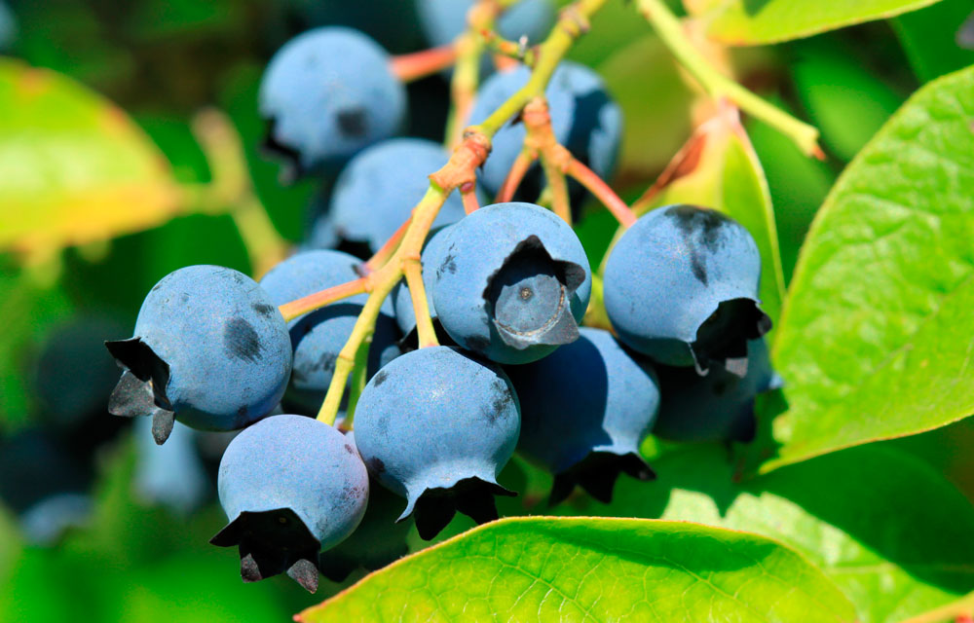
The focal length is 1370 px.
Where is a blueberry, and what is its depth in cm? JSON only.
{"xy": [439, 434], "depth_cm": 11.1}
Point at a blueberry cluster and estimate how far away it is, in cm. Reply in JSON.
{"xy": [472, 313], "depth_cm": 11.1}
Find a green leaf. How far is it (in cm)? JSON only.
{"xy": [730, 193], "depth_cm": 14.5}
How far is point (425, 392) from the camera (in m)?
0.11
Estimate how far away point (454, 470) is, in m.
0.11
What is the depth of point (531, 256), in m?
0.11
